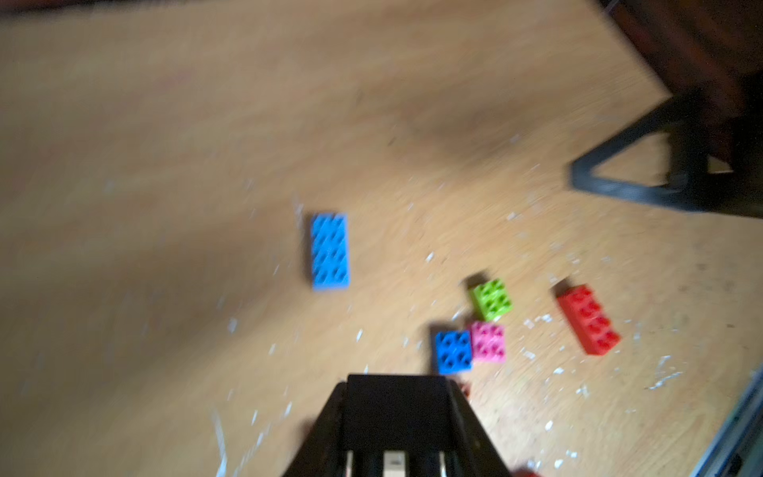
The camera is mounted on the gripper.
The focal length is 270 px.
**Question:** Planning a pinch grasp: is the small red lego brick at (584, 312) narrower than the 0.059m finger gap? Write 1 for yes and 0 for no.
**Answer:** 1

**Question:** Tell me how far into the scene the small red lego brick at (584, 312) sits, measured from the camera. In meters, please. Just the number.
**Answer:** 0.281

